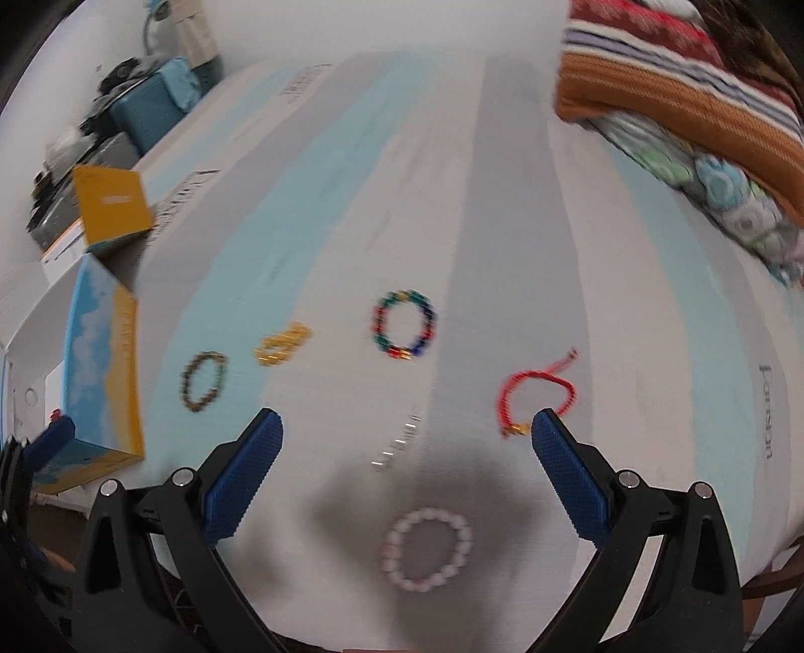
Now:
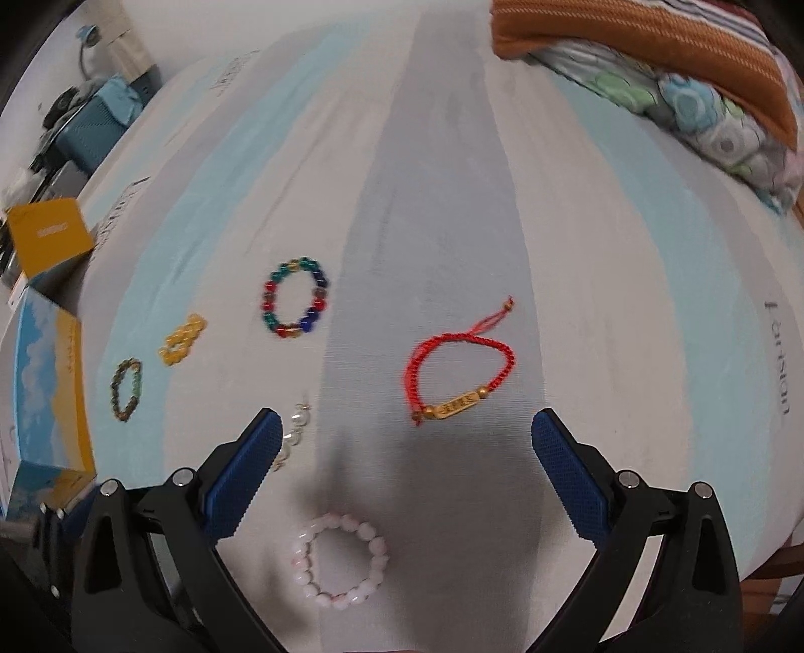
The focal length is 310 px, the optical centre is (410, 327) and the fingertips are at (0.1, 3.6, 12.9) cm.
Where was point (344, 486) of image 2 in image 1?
[443, 484]
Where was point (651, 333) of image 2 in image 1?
[670, 386]
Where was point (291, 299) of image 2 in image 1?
[401, 326]
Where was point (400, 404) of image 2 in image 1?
[493, 421]
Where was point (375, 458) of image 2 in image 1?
[471, 462]
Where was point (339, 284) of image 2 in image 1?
[445, 320]
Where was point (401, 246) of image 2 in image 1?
[494, 295]
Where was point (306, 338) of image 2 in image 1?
[416, 361]
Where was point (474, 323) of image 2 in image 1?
[548, 364]
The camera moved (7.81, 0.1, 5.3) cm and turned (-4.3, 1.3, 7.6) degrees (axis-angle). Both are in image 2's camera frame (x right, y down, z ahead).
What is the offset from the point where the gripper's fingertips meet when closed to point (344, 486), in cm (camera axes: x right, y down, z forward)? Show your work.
Same point in image 1: (443, 484)
Lens distortion: too large to triangulate
Depth ≈ 17.8 cm
Right of the camera ≈ -4.2 cm
Down from the camera ≈ 10.2 cm
From the fingertips = (right, down, depth) - fingertips = (-4.2, 10.2, 17.8) - (0.1, 3.6, 12.9) = (-4.3, 6.6, 4.9) cm
If I closed now, would that point be between the fingertips? no
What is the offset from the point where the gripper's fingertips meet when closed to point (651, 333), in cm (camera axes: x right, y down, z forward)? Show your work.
Same point in image 1: (670, 386)
Lens distortion: too large to triangulate
Depth ≈ 19.9 cm
Right of the camera ≈ 19.9 cm
Down from the camera ≈ 0.5 cm
From the fingertips = (right, down, depth) - fingertips = (19.9, 0.5, 19.9) - (0.1, 3.6, 12.9) = (19.8, -3.1, 7.0) cm
If I closed now, would that point be between the fingertips? no
